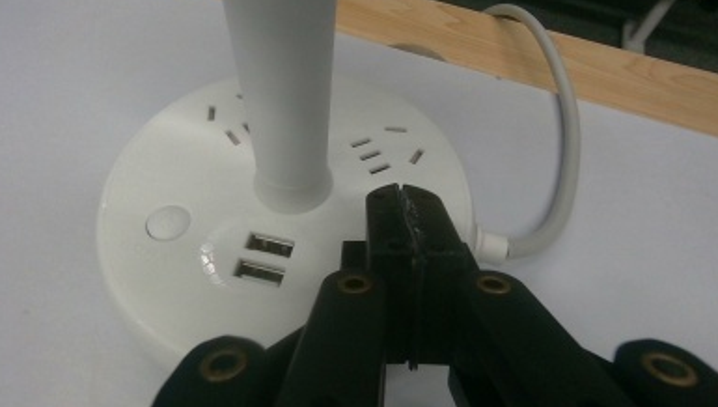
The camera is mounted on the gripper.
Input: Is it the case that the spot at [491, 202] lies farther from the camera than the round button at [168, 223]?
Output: yes
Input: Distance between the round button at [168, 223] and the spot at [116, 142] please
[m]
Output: 0.077m
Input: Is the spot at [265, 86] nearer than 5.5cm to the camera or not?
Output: no
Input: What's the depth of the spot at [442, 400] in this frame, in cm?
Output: 12.5cm
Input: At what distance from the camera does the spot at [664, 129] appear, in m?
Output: 0.209m
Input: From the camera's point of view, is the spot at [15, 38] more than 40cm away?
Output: no
